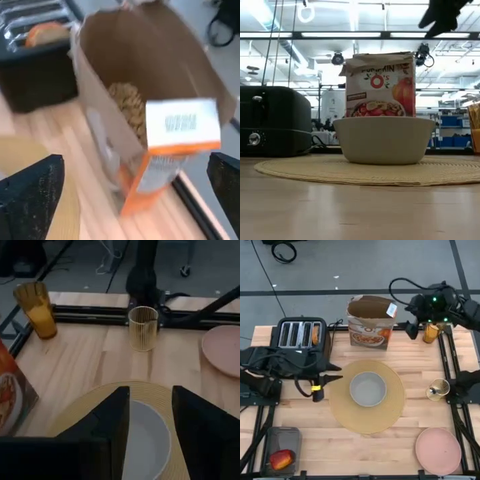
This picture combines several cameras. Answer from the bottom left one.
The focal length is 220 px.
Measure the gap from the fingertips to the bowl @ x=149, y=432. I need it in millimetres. 376
